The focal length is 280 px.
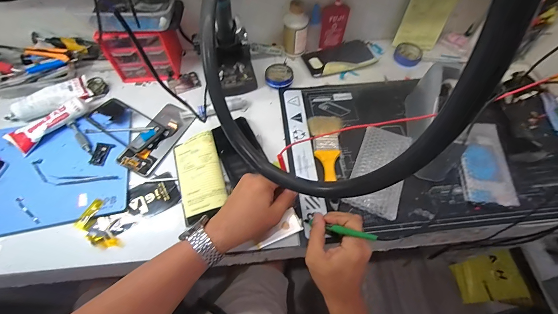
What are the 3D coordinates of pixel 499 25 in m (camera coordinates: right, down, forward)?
(0.102, -0.061, 0.128)

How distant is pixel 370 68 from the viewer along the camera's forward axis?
64.5cm

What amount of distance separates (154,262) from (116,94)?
42.7 centimetres

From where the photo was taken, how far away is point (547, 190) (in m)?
0.495

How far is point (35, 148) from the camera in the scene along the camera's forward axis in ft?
1.756

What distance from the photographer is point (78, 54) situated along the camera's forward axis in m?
0.606

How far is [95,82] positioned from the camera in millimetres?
596

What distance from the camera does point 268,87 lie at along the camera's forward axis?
60.9 cm

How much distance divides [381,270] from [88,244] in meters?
1.079

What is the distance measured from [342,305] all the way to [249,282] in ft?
0.935

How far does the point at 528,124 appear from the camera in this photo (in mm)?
565

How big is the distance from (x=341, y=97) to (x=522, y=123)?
371 millimetres

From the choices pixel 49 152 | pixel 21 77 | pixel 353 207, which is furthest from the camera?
pixel 21 77

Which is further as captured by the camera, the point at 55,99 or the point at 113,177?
the point at 55,99

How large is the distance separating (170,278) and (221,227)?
0.289ft

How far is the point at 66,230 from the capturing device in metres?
0.464

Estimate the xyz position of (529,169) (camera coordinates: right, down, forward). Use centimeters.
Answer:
(47.1, 2.4, 52.0)

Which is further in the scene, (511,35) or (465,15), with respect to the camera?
(465,15)

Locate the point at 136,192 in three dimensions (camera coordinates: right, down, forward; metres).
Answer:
(-0.257, 0.063, 0.499)

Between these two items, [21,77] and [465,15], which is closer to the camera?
[21,77]

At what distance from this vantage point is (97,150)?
524 mm

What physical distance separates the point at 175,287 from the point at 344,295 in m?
0.227

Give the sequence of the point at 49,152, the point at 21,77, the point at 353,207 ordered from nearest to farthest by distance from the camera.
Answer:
the point at 353,207 → the point at 49,152 → the point at 21,77
